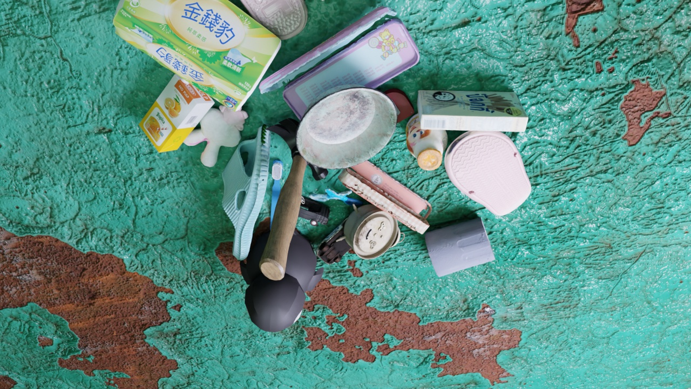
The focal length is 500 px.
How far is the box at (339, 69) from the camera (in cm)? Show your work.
Opposite edges: (263, 93), (394, 11)
Physical size ≈ 22.2 cm
Apparent size = √((394 − 263)² + (93 − 11)²) = 155 px
Depth = focal length × physical size ÷ apparent size = 500 × 22.2 ÷ 155 = 71.6 cm
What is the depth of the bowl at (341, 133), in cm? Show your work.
Opposite edges: (297, 128), (395, 128)
Physical size ≈ 14.6 cm
Apparent size = 395 − 297 = 98 px
Depth = focal length × physical size ÷ apparent size = 500 × 14.6 ÷ 98 = 74.5 cm
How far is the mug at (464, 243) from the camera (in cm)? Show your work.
Opposite edges: (429, 255), (487, 238)
Physical size ≈ 11.2 cm
Apparent size = √((487 − 429)² + (255 − 238)²) = 60 px
Depth = focal length × physical size ÷ apparent size = 500 × 11.2 ÷ 60 = 93.3 cm
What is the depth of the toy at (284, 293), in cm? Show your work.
Opposite edges: (268, 232), (268, 331)
Physical size ≈ 17.9 cm
Apparent size = 331 − 232 = 99 px
Depth = focal length × physical size ÷ apparent size = 500 × 17.9 ÷ 99 = 90.4 cm
